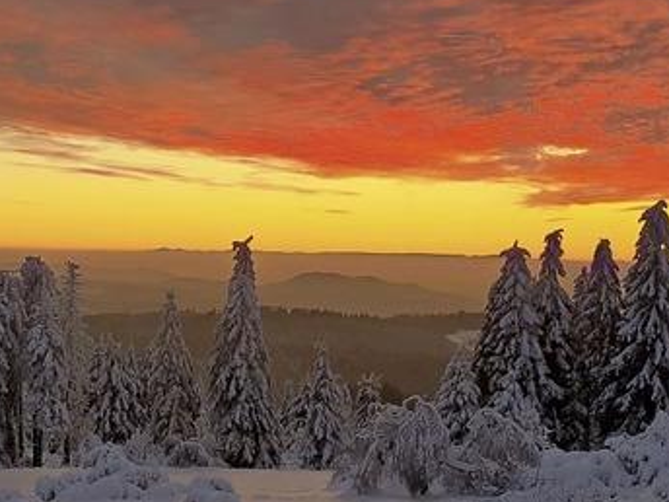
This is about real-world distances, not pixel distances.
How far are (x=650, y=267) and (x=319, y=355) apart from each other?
75.7 ft

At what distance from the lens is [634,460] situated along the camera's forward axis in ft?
54.8

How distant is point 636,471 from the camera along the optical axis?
16.6 meters

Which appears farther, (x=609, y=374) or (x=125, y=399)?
(x=125, y=399)

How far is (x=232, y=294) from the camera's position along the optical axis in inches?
1769

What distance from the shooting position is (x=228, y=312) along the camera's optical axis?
44.8 m

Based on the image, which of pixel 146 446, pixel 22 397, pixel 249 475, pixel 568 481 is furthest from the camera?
pixel 22 397

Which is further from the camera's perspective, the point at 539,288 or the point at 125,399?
the point at 125,399

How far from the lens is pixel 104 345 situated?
179 ft

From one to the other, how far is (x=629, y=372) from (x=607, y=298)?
482 centimetres

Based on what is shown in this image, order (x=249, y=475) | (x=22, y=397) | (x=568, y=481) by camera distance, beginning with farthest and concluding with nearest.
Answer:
(x=22, y=397) → (x=249, y=475) → (x=568, y=481)

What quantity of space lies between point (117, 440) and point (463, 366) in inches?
1018

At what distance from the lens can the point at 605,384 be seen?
38.0m

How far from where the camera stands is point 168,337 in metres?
51.4

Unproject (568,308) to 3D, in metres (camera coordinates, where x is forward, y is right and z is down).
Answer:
(39.44, 9.48, 2.33)

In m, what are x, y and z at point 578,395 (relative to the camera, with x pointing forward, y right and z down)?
(39.58, 9.88, 5.92)

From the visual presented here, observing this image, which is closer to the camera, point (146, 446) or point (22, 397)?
point (146, 446)

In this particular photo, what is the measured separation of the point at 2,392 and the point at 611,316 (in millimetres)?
27643

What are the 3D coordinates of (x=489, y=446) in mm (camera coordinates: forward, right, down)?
(18772, 2989, 3824)

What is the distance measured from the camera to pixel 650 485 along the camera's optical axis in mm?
15917

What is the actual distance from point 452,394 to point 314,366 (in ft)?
74.7

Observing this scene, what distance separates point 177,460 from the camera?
122ft

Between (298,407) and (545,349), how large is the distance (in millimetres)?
22314
